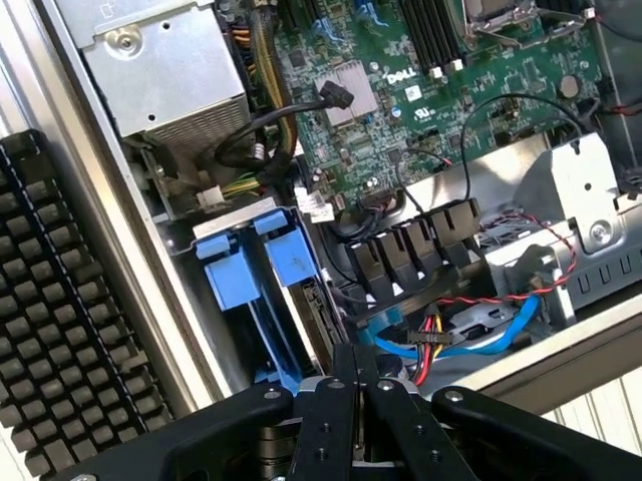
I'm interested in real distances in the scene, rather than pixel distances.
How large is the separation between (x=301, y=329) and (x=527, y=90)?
31.9cm

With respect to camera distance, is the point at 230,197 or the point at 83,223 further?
the point at 83,223

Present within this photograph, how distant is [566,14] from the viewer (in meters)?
0.330

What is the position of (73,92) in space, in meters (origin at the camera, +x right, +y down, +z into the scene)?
(-0.212, -0.131, 0.335)

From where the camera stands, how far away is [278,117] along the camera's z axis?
25.8 cm

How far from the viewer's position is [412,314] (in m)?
0.199

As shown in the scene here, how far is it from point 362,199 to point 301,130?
0.266 feet

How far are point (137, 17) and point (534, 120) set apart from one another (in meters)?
0.346

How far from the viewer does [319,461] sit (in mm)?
71

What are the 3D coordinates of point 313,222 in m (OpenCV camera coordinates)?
(-0.005, -0.016, 0.292)

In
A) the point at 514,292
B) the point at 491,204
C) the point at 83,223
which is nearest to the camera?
the point at 514,292

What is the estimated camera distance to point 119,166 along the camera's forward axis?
0.182 metres

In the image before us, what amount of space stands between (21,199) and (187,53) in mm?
218

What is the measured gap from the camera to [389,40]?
1.139ft

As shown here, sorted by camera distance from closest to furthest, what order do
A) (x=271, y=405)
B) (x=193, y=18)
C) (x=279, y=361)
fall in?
1. (x=271, y=405)
2. (x=193, y=18)
3. (x=279, y=361)

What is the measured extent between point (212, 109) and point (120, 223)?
0.201 meters

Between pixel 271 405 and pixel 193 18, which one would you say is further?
pixel 193 18

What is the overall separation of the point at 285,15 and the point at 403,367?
0.292 metres

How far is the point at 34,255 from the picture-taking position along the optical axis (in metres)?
0.307

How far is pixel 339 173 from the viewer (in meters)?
0.353

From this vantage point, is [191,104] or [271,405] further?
[191,104]

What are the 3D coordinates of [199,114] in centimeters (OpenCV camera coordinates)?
(-6.0, -6.5, 19.5)

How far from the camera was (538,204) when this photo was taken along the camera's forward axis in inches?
12.52
